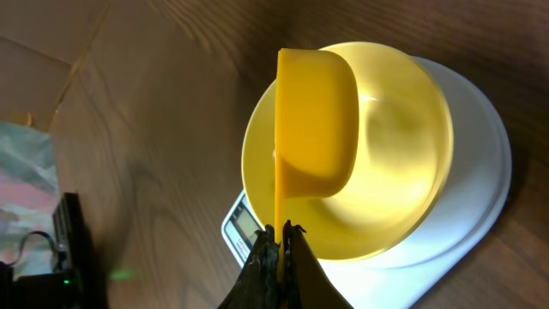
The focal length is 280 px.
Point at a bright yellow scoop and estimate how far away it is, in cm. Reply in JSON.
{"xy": [317, 93], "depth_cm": 9.6}
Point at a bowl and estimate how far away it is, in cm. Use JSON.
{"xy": [357, 222], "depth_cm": 16.7}
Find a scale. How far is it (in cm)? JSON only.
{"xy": [383, 281], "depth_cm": 17.3}
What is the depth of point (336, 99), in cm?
9.7
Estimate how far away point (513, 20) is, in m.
0.183
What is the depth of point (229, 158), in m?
0.314
